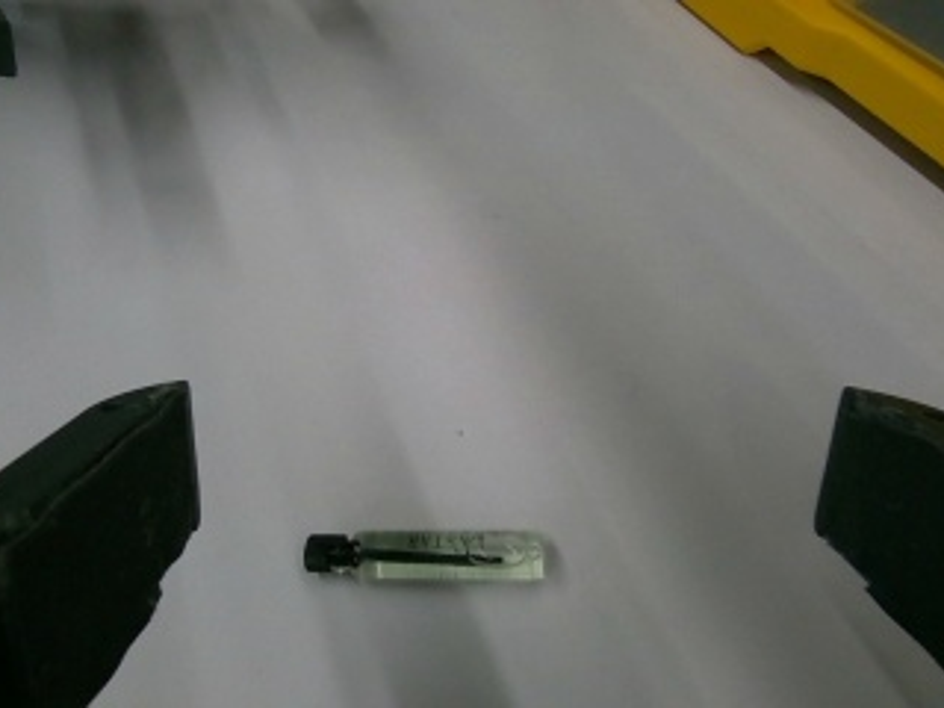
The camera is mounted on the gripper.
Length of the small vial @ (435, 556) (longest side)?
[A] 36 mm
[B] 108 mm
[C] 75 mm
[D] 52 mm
[D]
